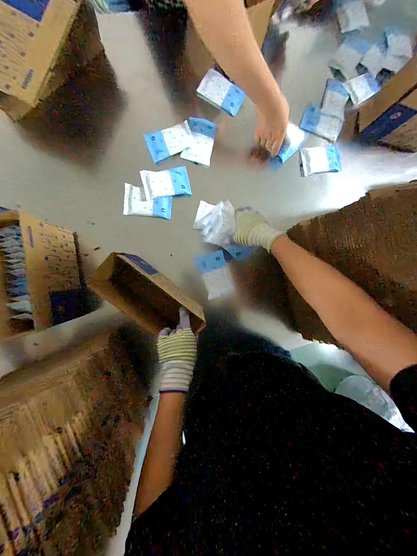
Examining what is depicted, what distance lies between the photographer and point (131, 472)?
1.129ft

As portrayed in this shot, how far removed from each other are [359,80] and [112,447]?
4.446 feet

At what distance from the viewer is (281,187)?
0.757 metres

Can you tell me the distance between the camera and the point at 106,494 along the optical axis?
299 millimetres

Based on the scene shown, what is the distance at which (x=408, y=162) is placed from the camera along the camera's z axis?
819 mm

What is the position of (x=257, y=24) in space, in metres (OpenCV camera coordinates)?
(0.133, -0.684, 0.526)

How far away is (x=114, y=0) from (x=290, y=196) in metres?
1.119

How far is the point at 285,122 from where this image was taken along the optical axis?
556 mm

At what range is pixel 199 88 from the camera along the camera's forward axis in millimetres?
632

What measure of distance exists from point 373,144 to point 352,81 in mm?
253

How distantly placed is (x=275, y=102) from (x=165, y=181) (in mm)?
366

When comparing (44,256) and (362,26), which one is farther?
(362,26)

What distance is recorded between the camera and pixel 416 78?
1.950ft

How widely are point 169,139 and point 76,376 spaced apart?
0.653 metres

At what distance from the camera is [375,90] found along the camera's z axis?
0.743m

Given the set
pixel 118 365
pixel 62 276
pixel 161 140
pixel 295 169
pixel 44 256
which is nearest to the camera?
pixel 118 365

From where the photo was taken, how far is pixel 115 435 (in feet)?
1.149

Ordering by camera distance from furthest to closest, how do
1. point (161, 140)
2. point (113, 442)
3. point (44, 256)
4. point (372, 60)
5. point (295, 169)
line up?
1. point (372, 60)
2. point (295, 169)
3. point (161, 140)
4. point (44, 256)
5. point (113, 442)

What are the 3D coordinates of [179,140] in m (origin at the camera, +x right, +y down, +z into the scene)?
(-0.088, -0.424, 0.604)

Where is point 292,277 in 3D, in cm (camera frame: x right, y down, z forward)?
(17.0, -0.4, 40.1)

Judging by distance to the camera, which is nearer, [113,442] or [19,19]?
[113,442]
